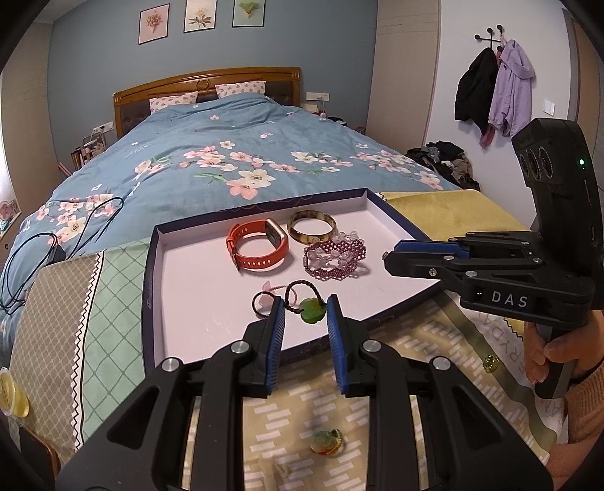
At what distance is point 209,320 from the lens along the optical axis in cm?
18.3

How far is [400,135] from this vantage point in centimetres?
199.1

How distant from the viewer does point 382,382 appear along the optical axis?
2.37 inches

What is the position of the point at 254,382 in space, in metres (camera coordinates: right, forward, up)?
(-0.017, 0.067, -0.046)

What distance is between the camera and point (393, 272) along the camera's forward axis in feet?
0.526

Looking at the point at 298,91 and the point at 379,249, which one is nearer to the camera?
the point at 379,249

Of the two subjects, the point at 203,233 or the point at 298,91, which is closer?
the point at 203,233

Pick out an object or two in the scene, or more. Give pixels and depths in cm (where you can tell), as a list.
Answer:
- shallow tray (189, 301): 19.5 cm
- tortoiseshell bangle (310, 227)
- purple beaded bracelet (336, 258)
- orange watch (258, 246): 26.2 cm
- green pendant (310, 311): 12.4 cm

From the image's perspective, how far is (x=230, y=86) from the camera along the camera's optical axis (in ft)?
5.135

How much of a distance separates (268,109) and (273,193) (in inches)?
53.75

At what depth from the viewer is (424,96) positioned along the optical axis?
61.00 inches

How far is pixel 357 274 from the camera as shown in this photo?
0.783 ft

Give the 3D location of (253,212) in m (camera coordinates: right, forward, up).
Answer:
(-0.063, 0.281, 0.038)

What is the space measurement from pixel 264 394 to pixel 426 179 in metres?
0.843

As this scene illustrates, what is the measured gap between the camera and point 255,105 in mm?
1538

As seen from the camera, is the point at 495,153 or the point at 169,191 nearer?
the point at 169,191

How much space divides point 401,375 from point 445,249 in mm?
118

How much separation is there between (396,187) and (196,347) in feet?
2.070
